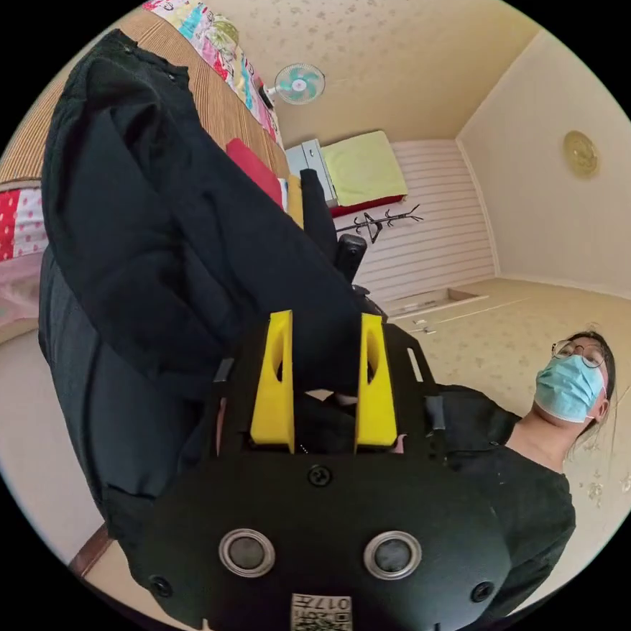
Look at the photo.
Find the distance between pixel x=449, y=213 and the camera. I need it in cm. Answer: 259 centimeters.
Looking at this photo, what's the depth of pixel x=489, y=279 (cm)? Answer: 268 centimeters.
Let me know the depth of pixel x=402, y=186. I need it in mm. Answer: 2302 millimeters.
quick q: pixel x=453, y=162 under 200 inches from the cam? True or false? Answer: True.
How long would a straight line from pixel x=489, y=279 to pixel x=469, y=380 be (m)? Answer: 3.07 meters.
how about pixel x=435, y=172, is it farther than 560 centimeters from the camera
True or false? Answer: False.
